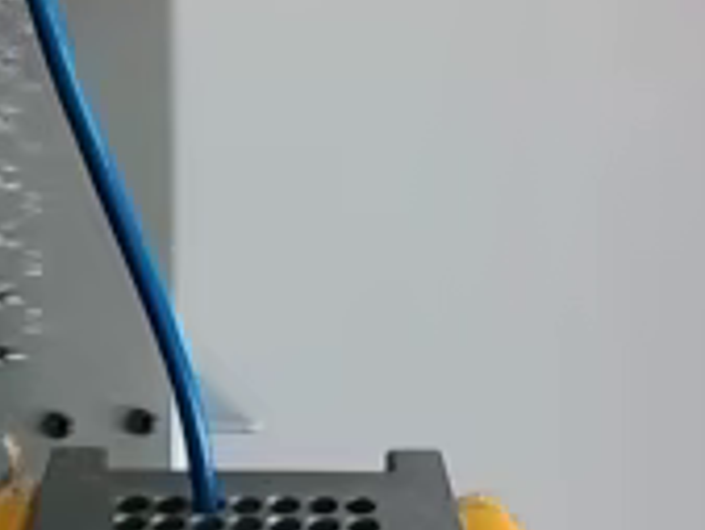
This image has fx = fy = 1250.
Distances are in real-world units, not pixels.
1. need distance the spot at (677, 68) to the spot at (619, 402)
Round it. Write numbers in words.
five inches
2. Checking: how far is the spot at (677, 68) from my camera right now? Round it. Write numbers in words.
twenty inches
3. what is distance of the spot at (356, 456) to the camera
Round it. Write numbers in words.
eighteen inches
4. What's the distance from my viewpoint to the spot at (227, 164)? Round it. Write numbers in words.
eighteen inches
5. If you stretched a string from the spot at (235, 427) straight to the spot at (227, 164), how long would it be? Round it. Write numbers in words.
four inches
